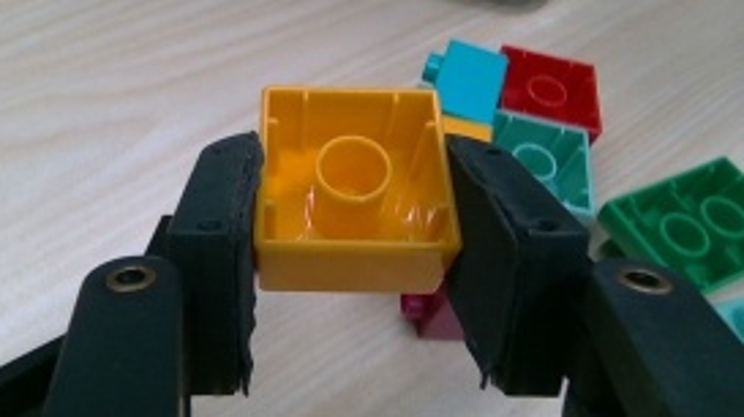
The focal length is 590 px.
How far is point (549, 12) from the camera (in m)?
0.254
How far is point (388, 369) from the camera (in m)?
0.154
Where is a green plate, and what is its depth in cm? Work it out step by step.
Location: (701, 227)
Edge pixels: (679, 175), (729, 281)
Span in pixels = sqrt((729 - 679)**2 + (281 - 175)**2) = 117 px
Physical span ~ 3.2 cm
Distance = focal length * physical span / span in pixels = 590 * 3.2 / 117 = 16.1 cm
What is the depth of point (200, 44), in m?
0.222
